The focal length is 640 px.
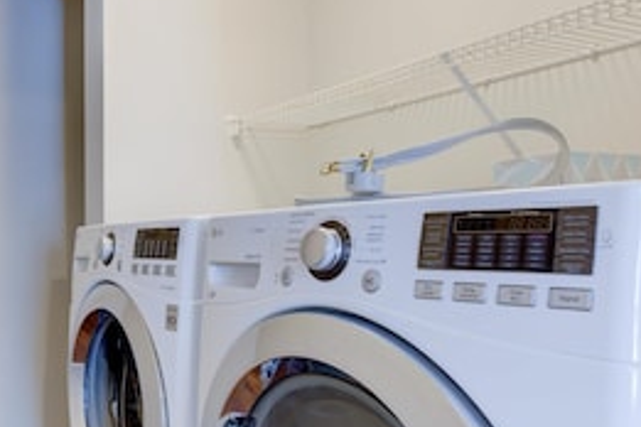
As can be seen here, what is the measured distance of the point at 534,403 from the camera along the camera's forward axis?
2.03ft

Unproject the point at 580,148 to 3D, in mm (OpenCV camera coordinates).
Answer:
(499, -124, 1549)

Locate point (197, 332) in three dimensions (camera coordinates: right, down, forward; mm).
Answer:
(-201, 193, 1014)

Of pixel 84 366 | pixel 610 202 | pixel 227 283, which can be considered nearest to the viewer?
pixel 610 202

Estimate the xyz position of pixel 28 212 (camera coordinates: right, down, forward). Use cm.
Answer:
(-113, -1, 230)

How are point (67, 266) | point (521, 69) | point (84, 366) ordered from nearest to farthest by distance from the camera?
point (84, 366), point (521, 69), point (67, 266)

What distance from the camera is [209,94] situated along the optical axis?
6.46ft

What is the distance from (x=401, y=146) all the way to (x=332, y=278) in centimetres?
118

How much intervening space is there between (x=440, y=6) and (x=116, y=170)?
0.93 metres

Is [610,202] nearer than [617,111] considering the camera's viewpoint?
Yes

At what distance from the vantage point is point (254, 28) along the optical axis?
2104 millimetres

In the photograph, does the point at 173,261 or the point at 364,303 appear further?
the point at 173,261

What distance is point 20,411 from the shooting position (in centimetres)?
222

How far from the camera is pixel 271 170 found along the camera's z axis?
2105mm

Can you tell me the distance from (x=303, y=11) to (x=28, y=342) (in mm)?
1550

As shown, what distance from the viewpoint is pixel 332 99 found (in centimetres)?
198

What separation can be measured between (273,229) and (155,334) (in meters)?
0.35

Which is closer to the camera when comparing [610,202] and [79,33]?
[610,202]

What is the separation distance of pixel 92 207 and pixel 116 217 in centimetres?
13

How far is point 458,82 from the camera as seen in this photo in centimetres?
177

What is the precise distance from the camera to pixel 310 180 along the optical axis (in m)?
2.18

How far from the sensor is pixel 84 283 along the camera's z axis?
1.38 metres

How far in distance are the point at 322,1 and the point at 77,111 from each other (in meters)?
1.01
